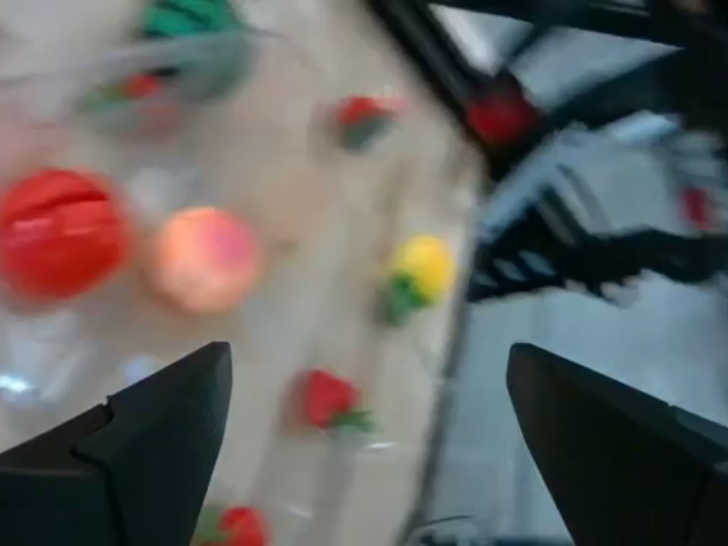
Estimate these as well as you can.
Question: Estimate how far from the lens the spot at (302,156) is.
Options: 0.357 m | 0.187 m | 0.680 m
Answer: 0.357 m

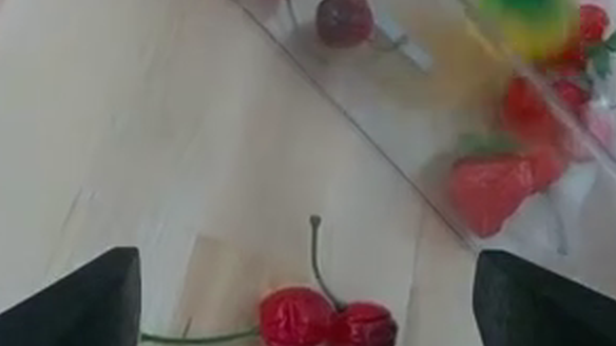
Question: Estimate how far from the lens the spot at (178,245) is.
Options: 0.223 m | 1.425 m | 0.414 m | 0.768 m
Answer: 0.223 m

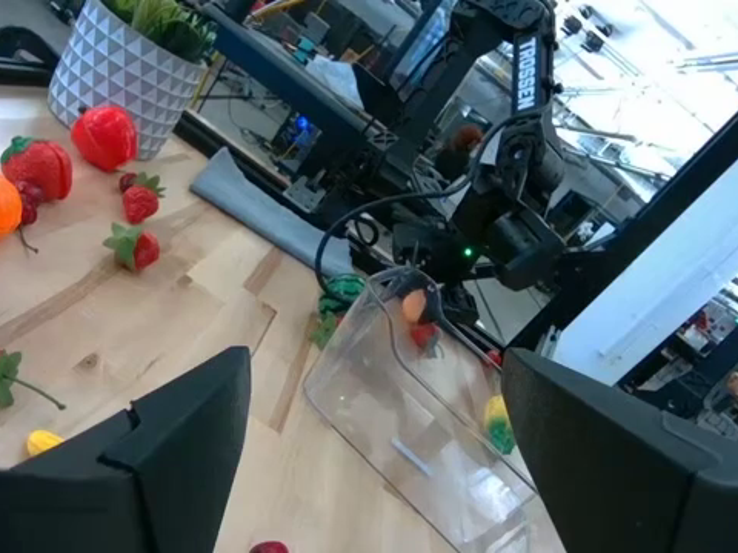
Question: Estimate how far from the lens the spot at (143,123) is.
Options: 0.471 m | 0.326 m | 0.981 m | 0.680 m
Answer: 0.471 m

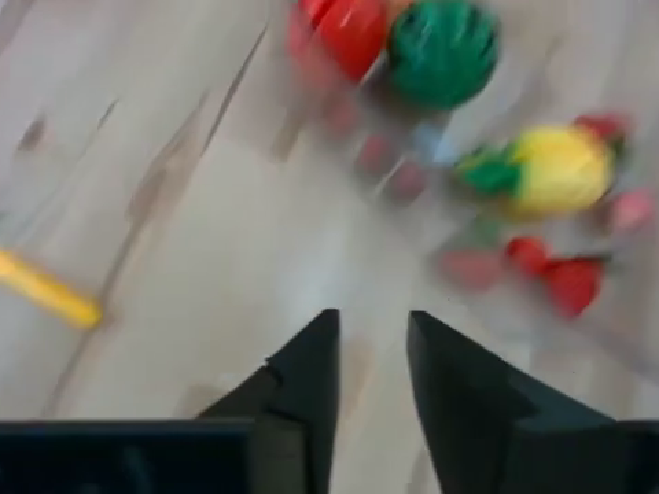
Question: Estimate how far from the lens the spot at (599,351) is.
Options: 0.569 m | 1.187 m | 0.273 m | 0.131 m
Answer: 0.273 m

